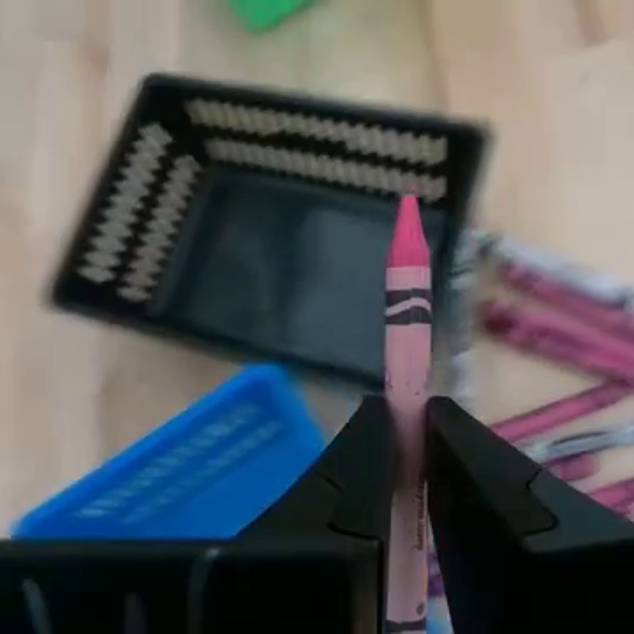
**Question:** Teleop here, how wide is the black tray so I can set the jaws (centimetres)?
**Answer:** 15.2 centimetres.

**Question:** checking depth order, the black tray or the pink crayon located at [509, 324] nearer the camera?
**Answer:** The pink crayon.

